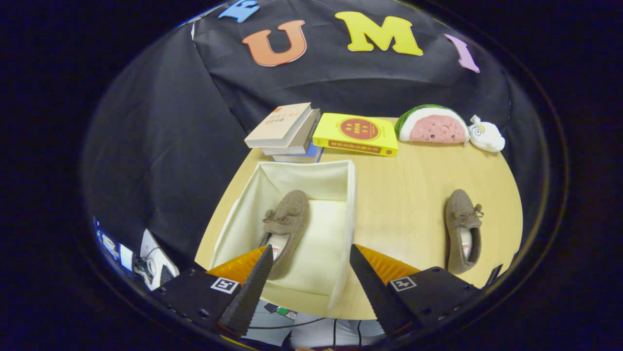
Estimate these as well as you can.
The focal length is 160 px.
Question: Is there a yellow book in this image? (yes/no)
Answer: yes

Question: depth of the wooden table @ 404,195
Measure in inches. If something is missing from the image, reply "null".
Answer: approx. 14.0 inches

Question: Which is nearest the camera out of the cream fabric storage box @ 336,181 and the point at 317,76? If something is missing from the image, reply "null".
Answer: the cream fabric storage box @ 336,181

Question: Is the separation between the point at 396,128 and the camera under 10 inches? (yes/no)
Answer: no

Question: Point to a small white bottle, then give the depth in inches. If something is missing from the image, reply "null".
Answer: null

Question: At which pixel can you see the watermelon-slice plush, and how far away, in inches? If something is missing from the image, reply "null".
Answer: 432,126, 15.2 inches

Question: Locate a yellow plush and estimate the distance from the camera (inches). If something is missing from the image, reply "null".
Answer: null

